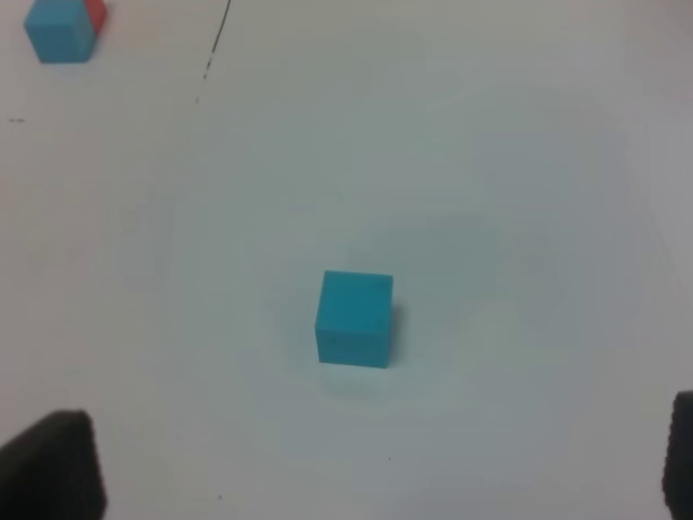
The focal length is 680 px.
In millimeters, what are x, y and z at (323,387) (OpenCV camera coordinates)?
(-14, 77, 413)

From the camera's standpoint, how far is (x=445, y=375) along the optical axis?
1.356 feet

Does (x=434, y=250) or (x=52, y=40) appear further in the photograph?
(x=52, y=40)

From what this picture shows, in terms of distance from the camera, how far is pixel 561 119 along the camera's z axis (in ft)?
1.829

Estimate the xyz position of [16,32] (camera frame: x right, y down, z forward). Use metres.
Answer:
(-0.323, -0.223, 0.676)

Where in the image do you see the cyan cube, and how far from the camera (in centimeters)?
[355,318], 39.5 centimeters

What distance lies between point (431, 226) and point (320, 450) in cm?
18.4

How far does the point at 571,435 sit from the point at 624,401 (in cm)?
4.0

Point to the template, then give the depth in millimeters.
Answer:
(65, 22), 592 millimeters

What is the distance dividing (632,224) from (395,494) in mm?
258

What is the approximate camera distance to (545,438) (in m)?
0.386

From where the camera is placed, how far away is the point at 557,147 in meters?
0.536

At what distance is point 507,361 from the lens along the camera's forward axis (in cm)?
41.8

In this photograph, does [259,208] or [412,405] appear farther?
[259,208]

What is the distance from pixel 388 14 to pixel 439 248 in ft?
0.987

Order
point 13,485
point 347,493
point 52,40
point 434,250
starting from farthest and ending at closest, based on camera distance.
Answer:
1. point 52,40
2. point 434,250
3. point 347,493
4. point 13,485

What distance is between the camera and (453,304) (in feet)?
1.464

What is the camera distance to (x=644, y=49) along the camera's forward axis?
0.612 metres

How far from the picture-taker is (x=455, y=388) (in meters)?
0.408
